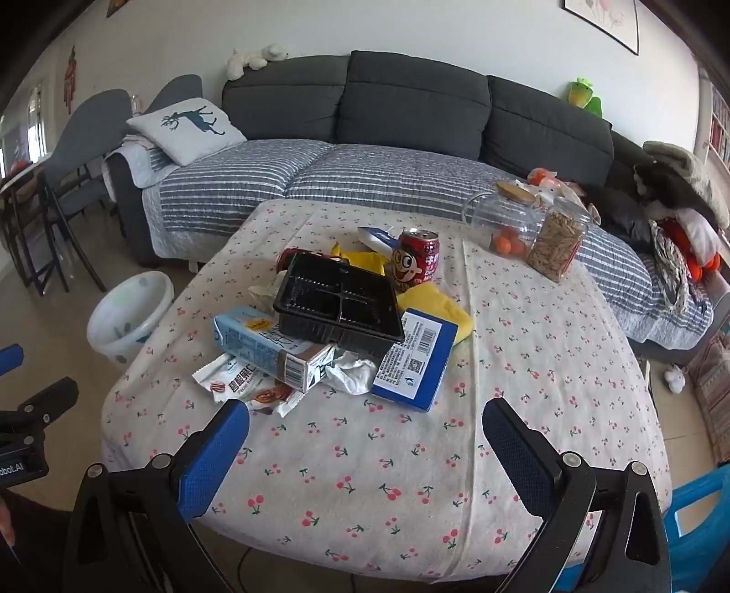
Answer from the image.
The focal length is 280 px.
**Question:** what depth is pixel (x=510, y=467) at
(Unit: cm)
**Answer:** about 8.0cm

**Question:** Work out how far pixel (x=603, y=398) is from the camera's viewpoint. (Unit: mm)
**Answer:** about 268mm

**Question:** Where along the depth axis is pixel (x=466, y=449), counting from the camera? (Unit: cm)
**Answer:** about 22.6cm

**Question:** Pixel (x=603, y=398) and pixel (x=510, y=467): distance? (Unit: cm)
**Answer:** about 33.1cm

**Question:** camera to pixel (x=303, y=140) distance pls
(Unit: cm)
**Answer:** about 91.5cm

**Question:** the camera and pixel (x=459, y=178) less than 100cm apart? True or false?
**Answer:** true

